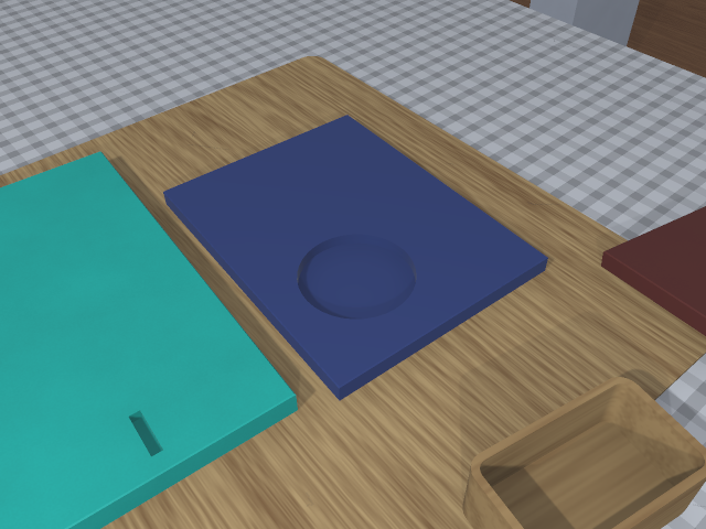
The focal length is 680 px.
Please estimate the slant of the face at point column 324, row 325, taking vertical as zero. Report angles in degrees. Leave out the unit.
90
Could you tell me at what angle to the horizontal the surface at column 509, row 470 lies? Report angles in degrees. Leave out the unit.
89
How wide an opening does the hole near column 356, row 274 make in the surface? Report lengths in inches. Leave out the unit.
2
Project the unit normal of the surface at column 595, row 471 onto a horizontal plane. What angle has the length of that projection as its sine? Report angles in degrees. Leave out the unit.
0
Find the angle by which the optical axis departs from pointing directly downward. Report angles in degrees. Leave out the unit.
46
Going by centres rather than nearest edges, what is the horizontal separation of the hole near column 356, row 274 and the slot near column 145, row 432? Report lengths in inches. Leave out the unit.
4
